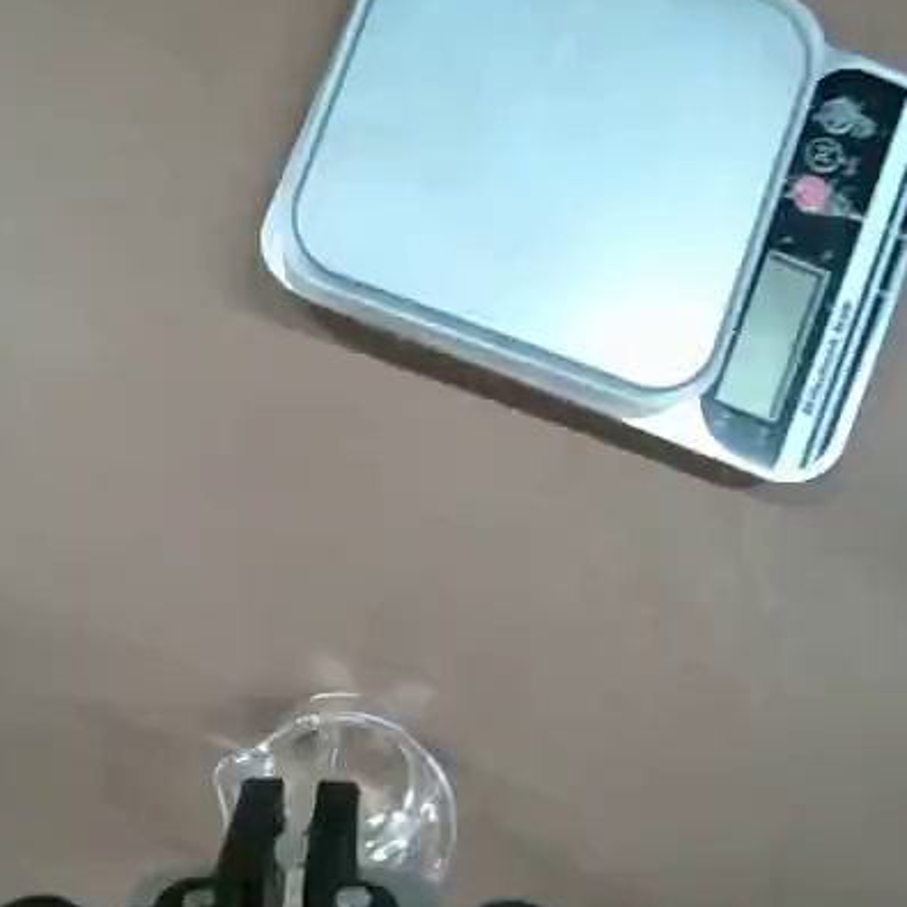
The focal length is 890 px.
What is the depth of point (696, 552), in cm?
30.4
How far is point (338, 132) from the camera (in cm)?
27.5
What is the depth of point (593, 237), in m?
0.276
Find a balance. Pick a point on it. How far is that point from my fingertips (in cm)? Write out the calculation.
Where the fingertips would meet: pixel (303, 830), depth ≈ 15.6 cm
Balance: pixel (579, 198), depth ≈ 27.6 cm
Ahead = object depth - fingertip depth = 27.6 - 15.6 = 12.0 cm
Right of the fingertips ≈ 8.0 cm
Down from the fingertips ≈ -15.7 cm
Distance = √(ahead² + right² + down²) = √(12.0² + 8.0² + (-15.7)²) = 21.3 cm
